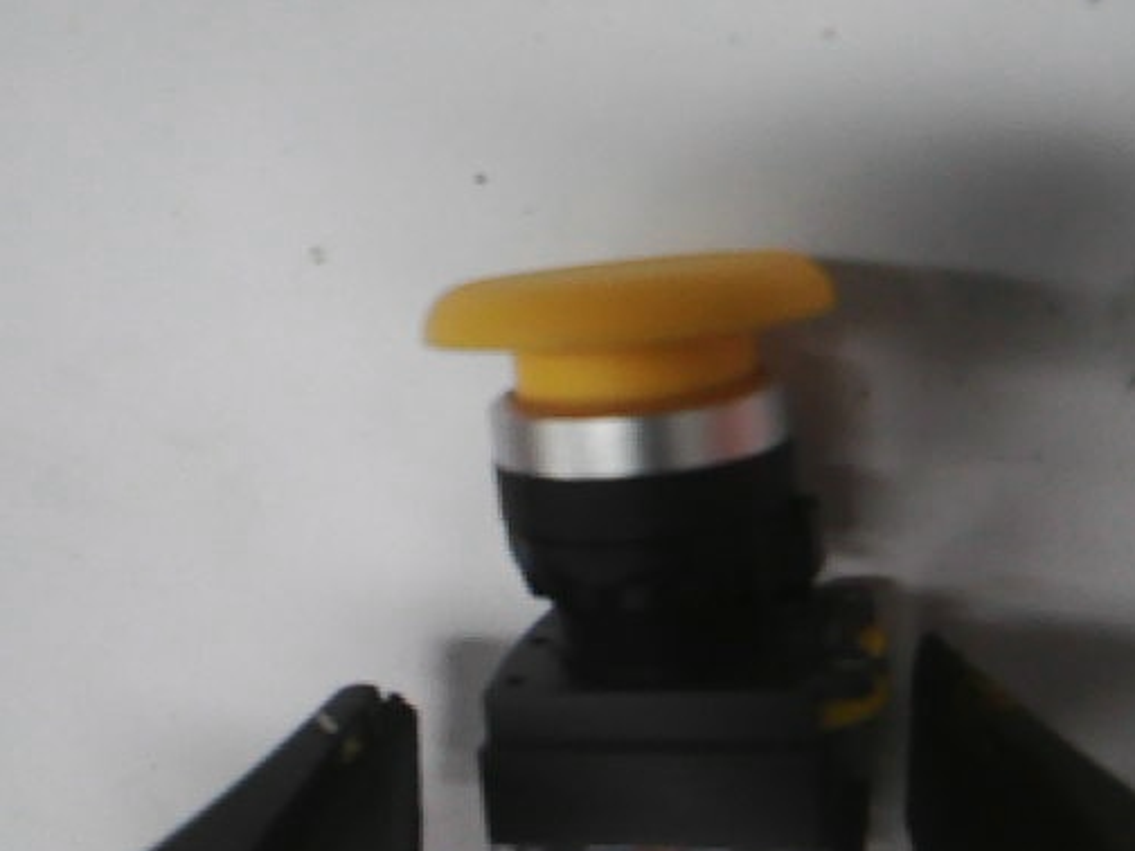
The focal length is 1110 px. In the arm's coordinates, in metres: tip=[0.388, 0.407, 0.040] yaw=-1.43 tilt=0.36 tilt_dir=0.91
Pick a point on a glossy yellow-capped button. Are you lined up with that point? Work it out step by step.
Glossy yellow-capped button: at (656, 620)
Going straight down, the gripper lands at: (665, 759)
Error right in the image ≈ 0.004 m
Error up in the image ≈ 0.019 m
Image right, in the arm's axes = (cos(yaw), sin(yaw)) = (cos(-1.43), sin(-1.43)) = (0.140, -0.990)
Image up, in the arm's axes = (-sin(yaw), cos(yaw)) = (0.990, 0.140)
Move = error right · image right + error up · image up = 0.004 · (0.140, -0.990) + 0.019 · (0.990, 0.140) = (0.019, -0.001) m
Goal = tip + move = (0.388, 0.407) + (0.019, -0.001) = (0.407, 0.406) m
Distance to move = √(0.019² + (-0.001)²) = 0.019 m
Lined up (within 0.02 m)? 0.019 < 0.02, so yes
